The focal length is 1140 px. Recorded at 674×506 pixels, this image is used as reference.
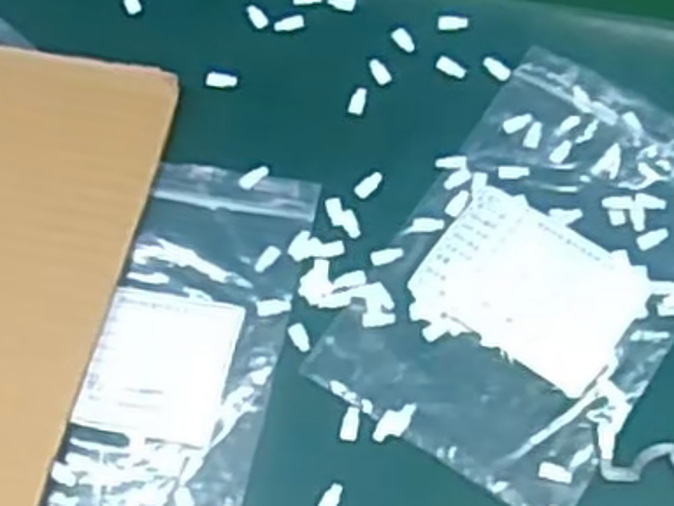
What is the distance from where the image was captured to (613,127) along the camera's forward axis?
41.0 cm

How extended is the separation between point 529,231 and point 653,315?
51mm

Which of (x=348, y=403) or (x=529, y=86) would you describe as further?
(x=529, y=86)

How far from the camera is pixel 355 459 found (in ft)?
1.214

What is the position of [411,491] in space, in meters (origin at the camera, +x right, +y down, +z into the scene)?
(0.024, 0.076, 0.365)

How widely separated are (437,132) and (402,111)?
16 millimetres

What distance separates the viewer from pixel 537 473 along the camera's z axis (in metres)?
0.363

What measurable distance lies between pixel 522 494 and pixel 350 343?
7.5 cm

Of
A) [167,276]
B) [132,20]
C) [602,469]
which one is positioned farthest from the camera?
[132,20]

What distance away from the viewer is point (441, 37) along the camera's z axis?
0.432m

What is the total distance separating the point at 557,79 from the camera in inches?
16.50

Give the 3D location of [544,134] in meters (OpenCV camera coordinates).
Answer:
(0.076, -0.043, 0.414)

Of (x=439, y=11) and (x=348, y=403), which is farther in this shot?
(x=439, y=11)

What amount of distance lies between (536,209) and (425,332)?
0.061 metres

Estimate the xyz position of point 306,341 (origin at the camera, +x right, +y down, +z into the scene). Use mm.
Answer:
(-10, 30, 386)

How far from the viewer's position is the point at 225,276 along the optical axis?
0.396 metres

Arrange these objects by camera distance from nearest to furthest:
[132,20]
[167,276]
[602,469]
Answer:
[602,469]
[167,276]
[132,20]

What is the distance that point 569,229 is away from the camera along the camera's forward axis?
39.6cm

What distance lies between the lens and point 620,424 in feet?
1.201

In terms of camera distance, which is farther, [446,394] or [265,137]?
[265,137]

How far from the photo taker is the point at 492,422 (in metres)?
0.371

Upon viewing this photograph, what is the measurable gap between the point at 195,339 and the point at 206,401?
0.022m

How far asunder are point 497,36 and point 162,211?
5.57 inches
